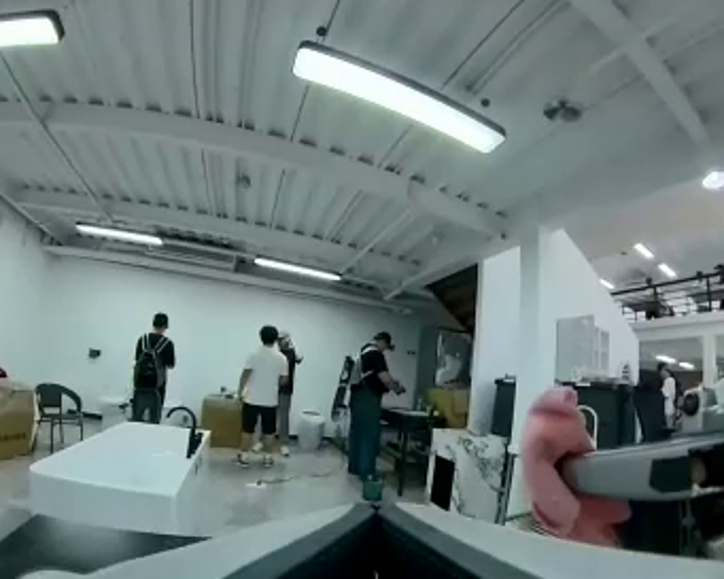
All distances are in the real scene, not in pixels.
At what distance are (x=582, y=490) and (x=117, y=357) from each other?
5.651m

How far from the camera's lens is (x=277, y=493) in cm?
254.8

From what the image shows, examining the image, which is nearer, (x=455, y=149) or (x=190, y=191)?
(x=455, y=149)

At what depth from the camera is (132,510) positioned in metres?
1.024

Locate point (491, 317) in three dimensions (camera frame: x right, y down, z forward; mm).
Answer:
(1455, 283, 3442)

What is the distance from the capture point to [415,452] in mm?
3384

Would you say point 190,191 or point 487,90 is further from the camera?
point 190,191

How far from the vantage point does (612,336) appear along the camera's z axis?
13.872 ft

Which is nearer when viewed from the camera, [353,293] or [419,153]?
[419,153]

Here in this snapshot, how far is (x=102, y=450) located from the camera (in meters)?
1.414

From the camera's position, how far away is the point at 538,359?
232.8 centimetres

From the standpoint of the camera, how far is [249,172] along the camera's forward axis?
2964 millimetres

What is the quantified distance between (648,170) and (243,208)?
383.4 centimetres

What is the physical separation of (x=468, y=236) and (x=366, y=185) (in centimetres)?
153.4

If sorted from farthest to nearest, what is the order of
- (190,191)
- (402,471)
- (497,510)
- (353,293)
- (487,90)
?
(353,293) > (190,191) > (402,471) > (497,510) > (487,90)

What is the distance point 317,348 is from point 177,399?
2362 millimetres

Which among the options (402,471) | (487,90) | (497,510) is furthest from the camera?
(402,471)

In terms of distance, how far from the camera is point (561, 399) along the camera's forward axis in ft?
0.530

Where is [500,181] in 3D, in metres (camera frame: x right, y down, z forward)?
(1.163, -0.954, 2.613)

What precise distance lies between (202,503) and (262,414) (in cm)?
163.3

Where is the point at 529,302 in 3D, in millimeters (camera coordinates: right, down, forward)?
(1424, 76, 2545)

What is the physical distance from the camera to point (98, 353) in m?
4.080

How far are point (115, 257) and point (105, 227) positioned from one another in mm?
996
